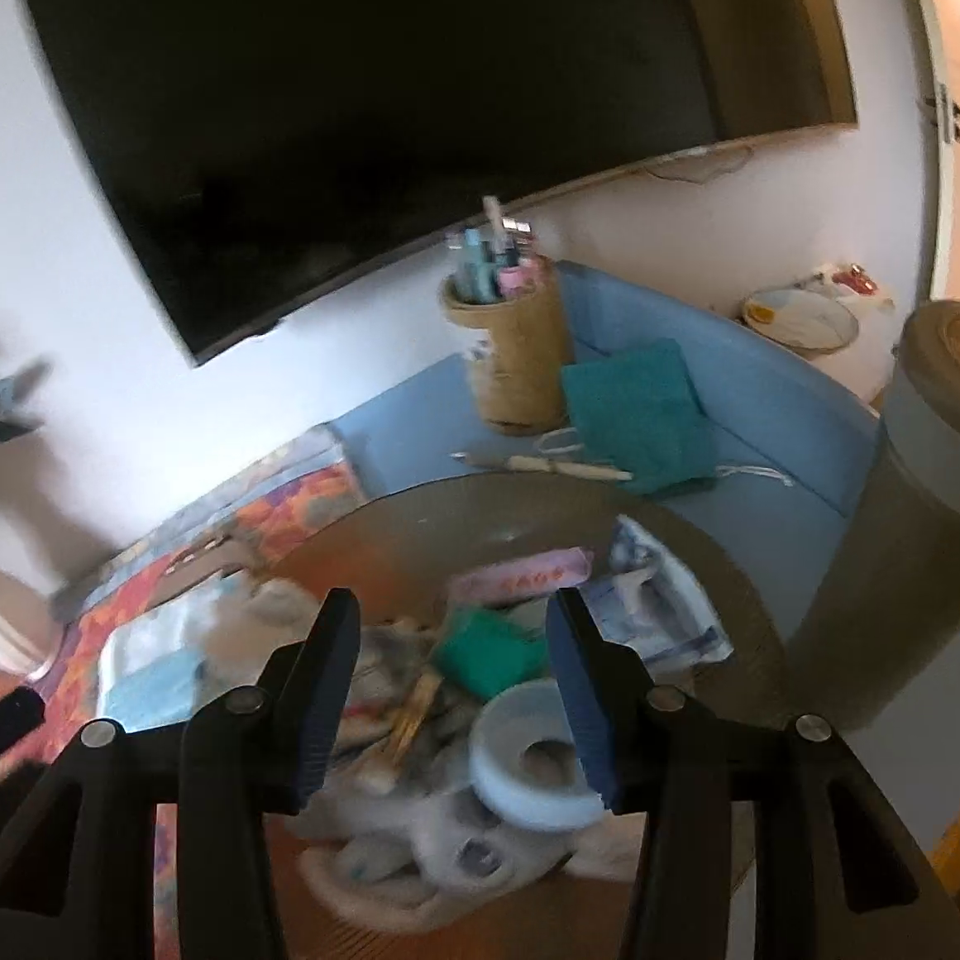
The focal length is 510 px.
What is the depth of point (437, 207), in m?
0.343
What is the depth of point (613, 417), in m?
0.367
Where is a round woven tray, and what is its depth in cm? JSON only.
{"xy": [527, 522], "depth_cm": 28.3}
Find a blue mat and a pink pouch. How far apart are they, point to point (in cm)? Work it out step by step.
Blue mat: at (733, 415), depth ≈ 33.7 cm
Pink pouch: at (518, 576), depth ≈ 25.4 cm
Difference in the image plane ≈ 20.1 cm
Depth difference = 33.7 - 25.4 = 8.3 cm
Total distance = sqrt(difference in the image plane^2 + depth difference^2) = sqrt(20.1^2 + 8.3^2) = 21.7 cm
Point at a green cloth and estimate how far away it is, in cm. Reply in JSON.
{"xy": [494, 655], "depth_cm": 22.0}
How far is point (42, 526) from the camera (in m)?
0.419
